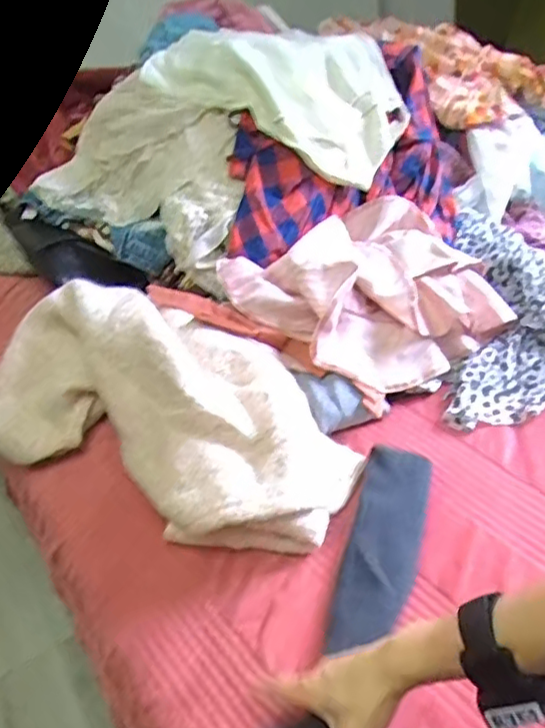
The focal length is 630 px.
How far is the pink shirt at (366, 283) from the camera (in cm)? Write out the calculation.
Opposite edges: (218, 262), (515, 319)
Actual span ≈ 44.4 cm
Apparent span = sqrt((515 - 218)^2 + (319 - 262)^2) = 302 px
Depth = focal length * actual span / apparent span = 630 * 44.4 / 302 = 92.6 cm
